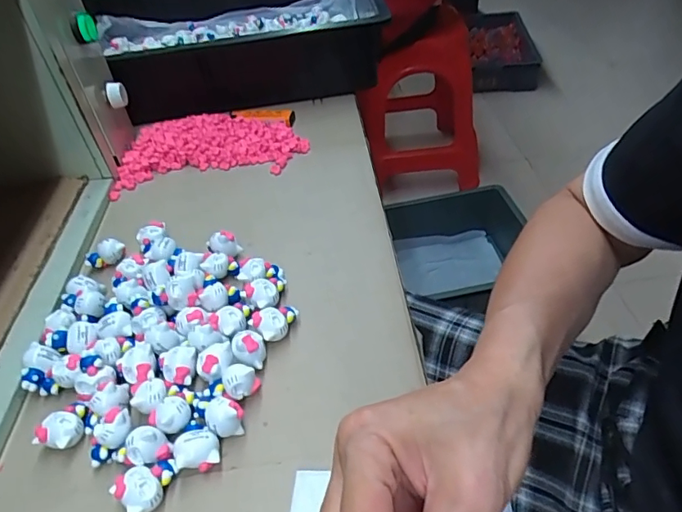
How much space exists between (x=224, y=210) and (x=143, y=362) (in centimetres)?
19.3

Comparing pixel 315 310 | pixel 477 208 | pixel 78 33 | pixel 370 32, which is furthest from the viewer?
pixel 477 208

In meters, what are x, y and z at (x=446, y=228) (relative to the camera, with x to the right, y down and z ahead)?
(0.285, -0.074, 1.353)

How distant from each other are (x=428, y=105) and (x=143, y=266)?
59.23 inches

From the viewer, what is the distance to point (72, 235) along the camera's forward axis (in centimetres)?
47.1

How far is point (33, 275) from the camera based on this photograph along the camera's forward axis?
42.6cm

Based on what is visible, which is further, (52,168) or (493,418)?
(52,168)

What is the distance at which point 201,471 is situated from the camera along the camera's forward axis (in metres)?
0.297

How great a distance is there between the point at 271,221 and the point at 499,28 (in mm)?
2151

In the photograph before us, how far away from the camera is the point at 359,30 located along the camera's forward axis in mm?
564

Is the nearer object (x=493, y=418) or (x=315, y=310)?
(x=493, y=418)

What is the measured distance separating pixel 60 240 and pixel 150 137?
0.165 meters

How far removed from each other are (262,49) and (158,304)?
331 millimetres

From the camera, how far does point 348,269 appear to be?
428mm

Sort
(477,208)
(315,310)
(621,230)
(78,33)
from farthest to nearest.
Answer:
(477,208) → (78,33) → (315,310) → (621,230)

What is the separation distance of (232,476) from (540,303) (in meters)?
0.203

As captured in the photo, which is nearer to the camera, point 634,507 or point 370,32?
point 634,507

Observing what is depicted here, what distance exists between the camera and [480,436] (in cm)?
19.0

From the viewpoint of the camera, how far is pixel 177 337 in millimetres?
364

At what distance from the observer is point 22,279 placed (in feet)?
1.371

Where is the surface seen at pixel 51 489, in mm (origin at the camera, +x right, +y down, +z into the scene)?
(-175, 142, 305)

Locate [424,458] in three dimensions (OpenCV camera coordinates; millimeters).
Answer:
(32, 77, 191)

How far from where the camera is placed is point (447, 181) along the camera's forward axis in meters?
1.574
